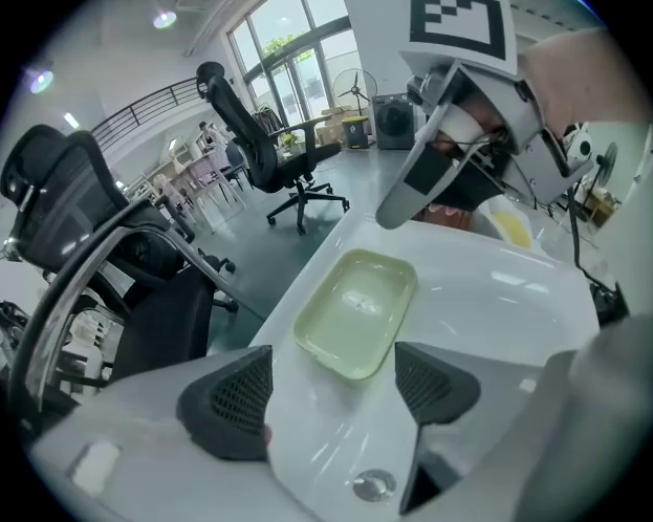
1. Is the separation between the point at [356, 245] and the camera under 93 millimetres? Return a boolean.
false
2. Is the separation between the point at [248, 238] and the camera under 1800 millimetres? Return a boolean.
true
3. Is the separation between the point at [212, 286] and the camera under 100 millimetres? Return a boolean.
false
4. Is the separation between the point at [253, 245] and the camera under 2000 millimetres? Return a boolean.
true
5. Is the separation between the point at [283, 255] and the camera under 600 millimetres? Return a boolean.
false
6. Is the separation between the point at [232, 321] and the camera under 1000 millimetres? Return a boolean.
true
